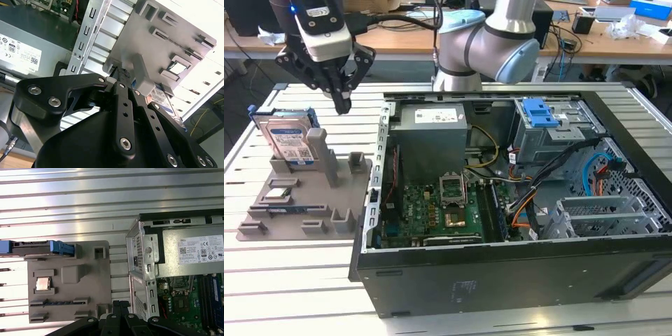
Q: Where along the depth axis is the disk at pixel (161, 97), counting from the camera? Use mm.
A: Approx. 342 mm
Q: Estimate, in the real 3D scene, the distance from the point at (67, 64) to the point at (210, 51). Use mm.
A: Approx. 359 mm
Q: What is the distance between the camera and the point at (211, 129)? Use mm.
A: Approx. 1689 mm
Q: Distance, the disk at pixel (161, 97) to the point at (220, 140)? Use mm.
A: Approx. 1799 mm
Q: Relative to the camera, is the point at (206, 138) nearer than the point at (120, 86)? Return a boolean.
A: False
